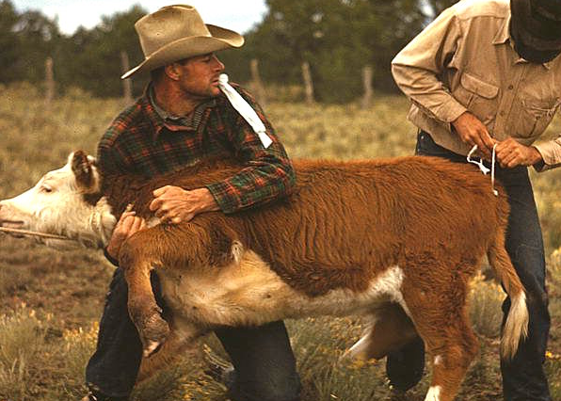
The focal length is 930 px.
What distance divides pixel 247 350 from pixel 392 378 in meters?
0.99

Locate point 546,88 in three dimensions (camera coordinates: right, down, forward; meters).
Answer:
(1.33, -0.56, 4.64)

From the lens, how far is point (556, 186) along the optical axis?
36.8 ft

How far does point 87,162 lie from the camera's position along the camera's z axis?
14.8 feet

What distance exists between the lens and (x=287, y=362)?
4.76 meters

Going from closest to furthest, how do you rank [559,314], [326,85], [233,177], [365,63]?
[233,177], [559,314], [365,63], [326,85]

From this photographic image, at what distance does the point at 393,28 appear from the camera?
43.6 ft

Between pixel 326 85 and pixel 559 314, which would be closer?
pixel 559 314

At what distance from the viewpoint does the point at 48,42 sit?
1736 centimetres

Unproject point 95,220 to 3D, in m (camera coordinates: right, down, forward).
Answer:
(-0.91, 0.10, 4.60)

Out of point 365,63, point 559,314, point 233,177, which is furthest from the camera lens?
point 365,63

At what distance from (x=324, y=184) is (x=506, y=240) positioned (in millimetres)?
1014

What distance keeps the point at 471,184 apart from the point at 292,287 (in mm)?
1008

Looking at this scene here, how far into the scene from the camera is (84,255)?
8.61 m

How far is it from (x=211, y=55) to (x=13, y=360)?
2.38 metres

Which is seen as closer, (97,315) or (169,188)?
(169,188)

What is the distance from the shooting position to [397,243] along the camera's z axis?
444 centimetres

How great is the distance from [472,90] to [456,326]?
118 cm

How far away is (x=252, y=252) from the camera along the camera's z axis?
4432 mm

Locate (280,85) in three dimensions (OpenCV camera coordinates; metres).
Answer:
(-0.01, -2.44, 19.73)

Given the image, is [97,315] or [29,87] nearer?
[97,315]

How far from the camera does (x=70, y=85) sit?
21.2 meters

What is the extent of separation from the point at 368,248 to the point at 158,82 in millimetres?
1277
